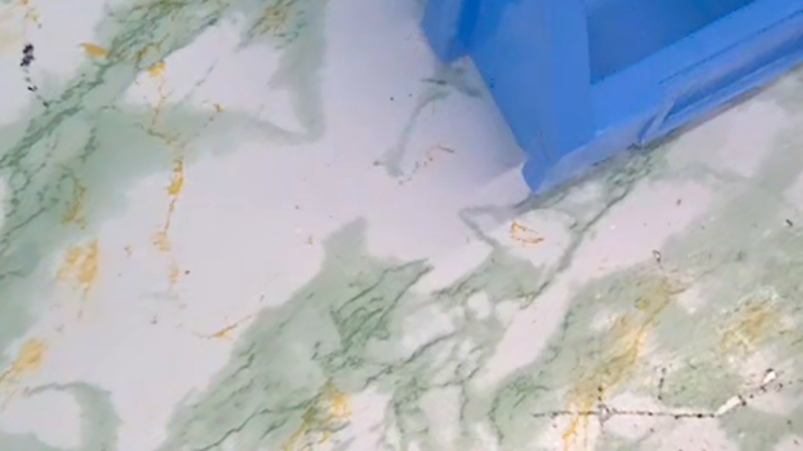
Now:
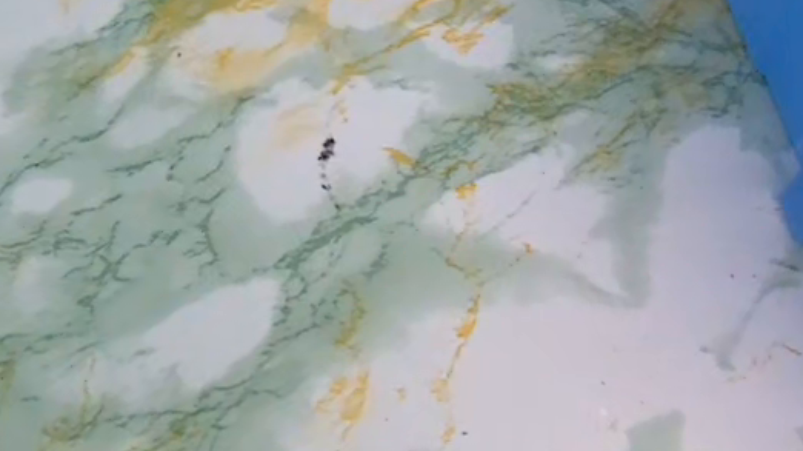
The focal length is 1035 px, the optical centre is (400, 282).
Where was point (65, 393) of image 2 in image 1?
out of view
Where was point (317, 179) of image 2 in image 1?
[22, 82]
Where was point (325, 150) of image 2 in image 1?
[25, 55]
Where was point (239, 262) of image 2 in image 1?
out of view
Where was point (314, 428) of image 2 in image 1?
[58, 295]
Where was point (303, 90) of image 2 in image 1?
out of view
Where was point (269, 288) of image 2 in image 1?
out of view
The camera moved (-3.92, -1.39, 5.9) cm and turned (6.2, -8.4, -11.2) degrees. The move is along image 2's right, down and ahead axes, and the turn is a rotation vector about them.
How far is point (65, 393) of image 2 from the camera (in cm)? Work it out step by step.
In image 1: out of view, so can't triangulate
Depth ~ 28.3 cm
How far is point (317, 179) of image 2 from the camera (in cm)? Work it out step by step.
In image 1: (22, 82)
Lens distortion: small, but non-square pixels can throw off triangulation
Depth ~ 30.5 cm
